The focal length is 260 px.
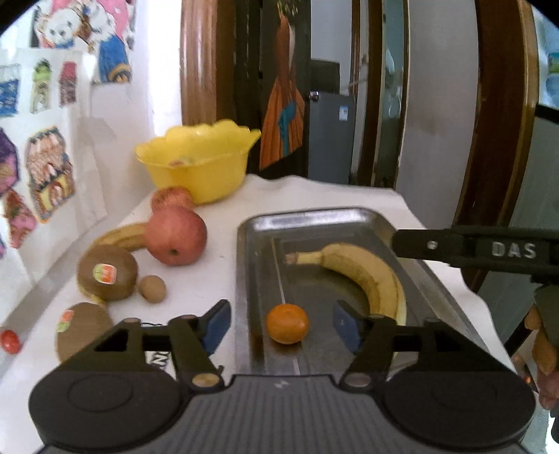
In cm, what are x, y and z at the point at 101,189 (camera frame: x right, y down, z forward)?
(-27.4, -8.0, 31.9)

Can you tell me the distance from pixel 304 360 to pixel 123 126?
44.9 centimetres

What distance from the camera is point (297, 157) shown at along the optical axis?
129.4cm

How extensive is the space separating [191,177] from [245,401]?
35.4 cm

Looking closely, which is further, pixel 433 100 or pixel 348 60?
pixel 348 60

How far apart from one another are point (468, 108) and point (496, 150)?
0.290 m

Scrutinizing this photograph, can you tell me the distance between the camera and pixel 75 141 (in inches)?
9.57

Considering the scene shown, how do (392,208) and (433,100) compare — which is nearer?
(392,208)

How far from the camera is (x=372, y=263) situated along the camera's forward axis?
0.236 m

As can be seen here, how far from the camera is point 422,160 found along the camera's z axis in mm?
1204

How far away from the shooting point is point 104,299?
211 millimetres

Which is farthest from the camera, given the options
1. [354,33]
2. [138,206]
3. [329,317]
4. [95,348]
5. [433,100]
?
[354,33]

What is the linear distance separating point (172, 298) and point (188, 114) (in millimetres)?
402

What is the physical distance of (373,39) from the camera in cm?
165.6

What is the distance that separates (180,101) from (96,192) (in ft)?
0.885

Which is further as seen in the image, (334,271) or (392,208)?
(392,208)

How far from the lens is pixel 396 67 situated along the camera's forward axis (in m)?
1.720

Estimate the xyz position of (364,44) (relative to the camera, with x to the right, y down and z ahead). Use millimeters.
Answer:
(744, -1768, 1734)

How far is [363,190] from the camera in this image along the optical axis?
495 mm

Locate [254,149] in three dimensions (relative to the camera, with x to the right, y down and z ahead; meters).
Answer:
(-0.089, -0.302, 0.810)

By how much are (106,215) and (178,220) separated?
0.187 meters

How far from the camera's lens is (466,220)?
0.785 m

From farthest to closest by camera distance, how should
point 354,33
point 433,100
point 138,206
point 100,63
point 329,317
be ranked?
point 354,33 > point 433,100 > point 138,206 > point 100,63 > point 329,317
